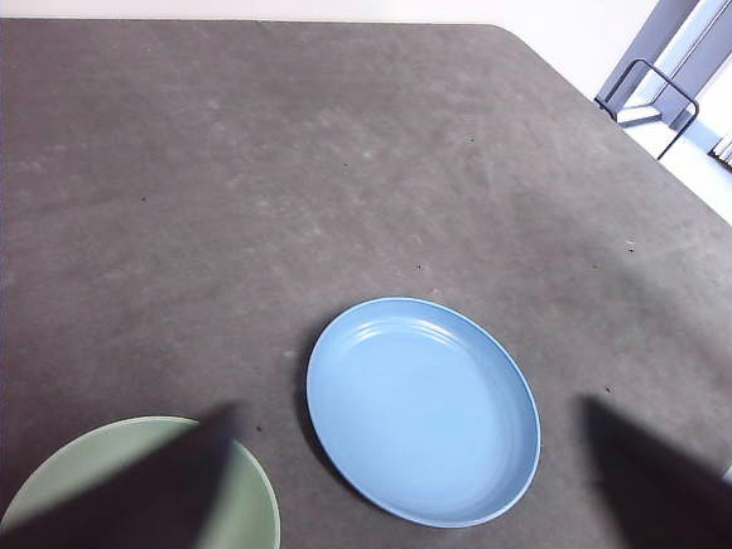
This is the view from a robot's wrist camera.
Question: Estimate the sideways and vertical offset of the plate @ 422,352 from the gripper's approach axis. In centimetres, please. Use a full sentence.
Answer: Aligning the claw with the plate @ 422,352 in the gripper frame takes 0.8 cm right and 17.3 cm down.

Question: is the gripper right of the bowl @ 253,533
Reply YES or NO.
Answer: YES

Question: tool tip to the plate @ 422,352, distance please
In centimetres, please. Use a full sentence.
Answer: Measured from the fingertips, the plate @ 422,352 is 39.2 cm away.

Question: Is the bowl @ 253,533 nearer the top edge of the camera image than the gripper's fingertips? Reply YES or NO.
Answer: NO.

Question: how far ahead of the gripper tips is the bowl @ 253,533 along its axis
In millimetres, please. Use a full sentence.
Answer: Along where the gripper points, the separation between its tips and the bowl @ 253,533 is 162 mm.

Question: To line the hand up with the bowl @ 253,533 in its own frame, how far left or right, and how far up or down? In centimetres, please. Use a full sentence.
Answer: To center the bowl @ 253,533 on the tool axis, the gripper moves 9.6 cm left and 19.2 cm down.

